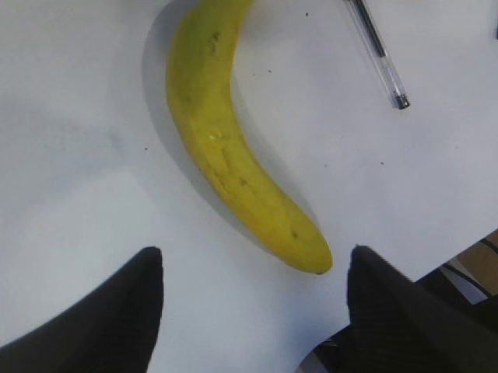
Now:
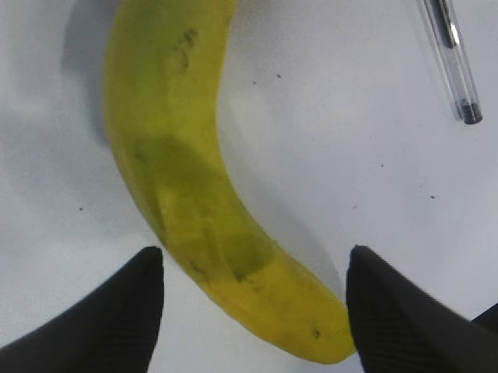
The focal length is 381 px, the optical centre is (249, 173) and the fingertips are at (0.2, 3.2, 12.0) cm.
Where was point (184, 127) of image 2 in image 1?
[212, 85]
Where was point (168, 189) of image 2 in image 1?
[202, 119]
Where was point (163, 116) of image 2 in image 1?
[200, 78]
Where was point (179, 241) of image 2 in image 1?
[206, 153]
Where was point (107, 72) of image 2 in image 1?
[172, 55]
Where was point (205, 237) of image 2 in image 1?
[222, 154]
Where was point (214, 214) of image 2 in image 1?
[228, 139]
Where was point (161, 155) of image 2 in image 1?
[199, 99]
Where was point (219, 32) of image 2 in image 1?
[232, 35]
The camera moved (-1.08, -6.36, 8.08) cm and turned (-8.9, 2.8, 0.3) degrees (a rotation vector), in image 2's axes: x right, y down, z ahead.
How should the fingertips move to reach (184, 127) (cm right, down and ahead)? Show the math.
In image 1: (212, 85)
Lens distortion: small
Without the rotation = (212, 85) rotated by (8.9, -2.8, -0.3) degrees = (190, 19)
Disparity in y = 19 - 127 = -108 px
Pixels from centre = 19 - 173 = -154 px
Depth = (focal length * move down - pixels from centre * move ahead) / disparity = (381 * (-6.36) - (-154) * 8.08) / (-108) = (-2423.16 - (-1244.32)) / (-108) = -1178.84 / (-108) = 10.9 cm
Right of the camera = (x - centre x) * depth / focal length = (184 - 249) * 10.9 / 381 = -1.9 cm
Down from the camera = (y - centre y) * depth / focal length = (127 - 173) * 10.9 / 381 = -1.3 cm
Offset = (right, down, depth) - fingertips = (-1.9, -1.3, 10.9) - (0.2, 3.2, 12.0) = (-2.1, -4.5, -1.1) cm
Between the fingers? no
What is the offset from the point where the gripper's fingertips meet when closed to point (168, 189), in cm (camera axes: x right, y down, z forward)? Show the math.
In image 1: (202, 119)
Lens distortion: small
Without the rotation = (202, 119) rotated by (8.9, -2.8, -0.3) degrees = (180, 56)
Disparity in y = 56 - 189 = -133 px
Pixels from centre = 56 - 173 = -117 px
Depth = (focal length * move down - pixels from centre * move ahead) / disparity = (381 * (-6.36) - (-117) * 8.08) / (-133) = (-2423.16 - (-945.36)) / (-133) = -1477.8 / (-133) = 11.1 cm
Right of the camera = (x - centre x) * depth / focal length = (168 - 249) * 11.1 / 381 = -2.4 cm
Down from the camera = (y - centre y) * depth / focal length = (189 - 173) * 11.1 / 381 = 0.5 cm
Offset = (right, down, depth) - fingertips = (-2.4, 0.5, 11.1) - (0.2, 3.2, 12.0) = (-2.6, -2.7, -0.9) cm
Between the fingers? no
